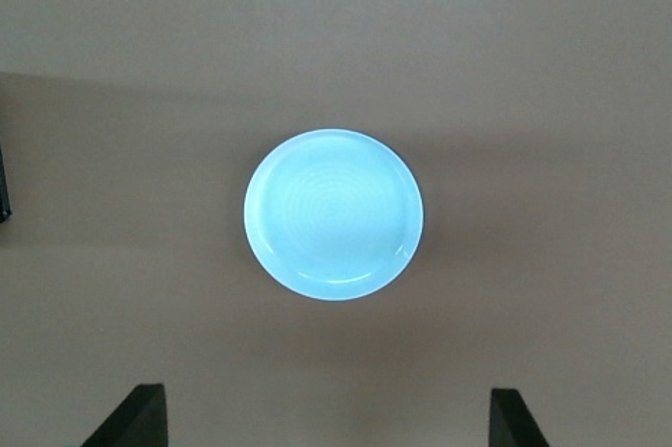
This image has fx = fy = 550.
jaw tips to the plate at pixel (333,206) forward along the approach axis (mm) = 417
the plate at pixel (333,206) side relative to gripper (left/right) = left
